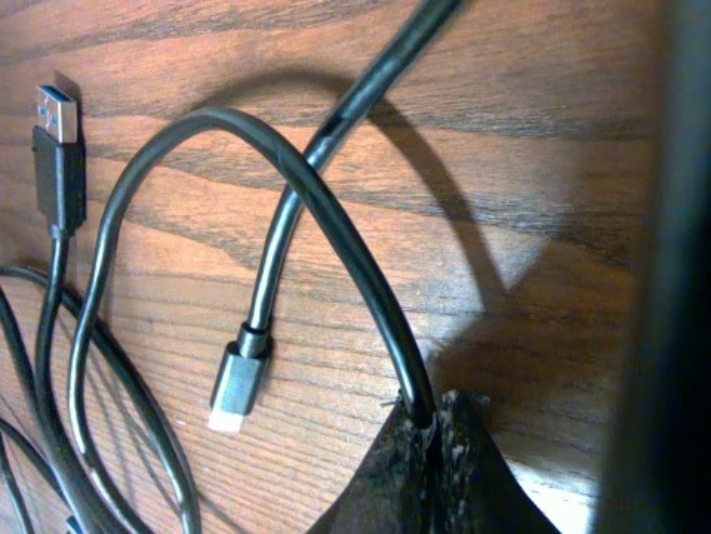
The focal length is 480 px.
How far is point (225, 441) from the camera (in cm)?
14.3
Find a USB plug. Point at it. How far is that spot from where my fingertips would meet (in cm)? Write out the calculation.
Where the fingertips would meet: at (425, 441), depth ≈ 9.5 cm
USB plug: at (57, 147), depth ≈ 13.2 cm
Forward = object depth − fingertip depth = 13.2 − 9.5 = 3.7 cm
Right of the fingertips ≈ -10.2 cm
Down from the fingertips ≈ -6.7 cm
Straight-line distance = √(forward² + right² + down²) = √(3.7² + (-10.2)² + (-6.7)²) = 12.8 cm
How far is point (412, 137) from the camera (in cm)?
8.3
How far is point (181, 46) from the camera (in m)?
0.105
